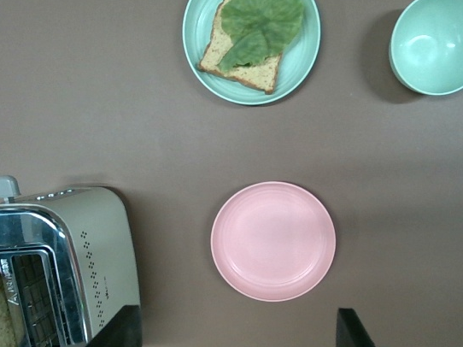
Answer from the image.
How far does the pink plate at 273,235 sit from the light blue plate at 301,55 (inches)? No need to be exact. The actual distance between the light blue plate at 301,55 and the pink plate at 273,235 is close to 11 in.
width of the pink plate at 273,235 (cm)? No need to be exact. The real-world width of the pink plate at 273,235 is close to 20 cm.
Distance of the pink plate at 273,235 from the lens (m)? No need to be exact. From the viewpoint of this photo, the pink plate at 273,235 is 0.55 m away.
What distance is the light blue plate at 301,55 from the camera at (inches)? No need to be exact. The light blue plate at 301,55 has a depth from the camera of 19 in.
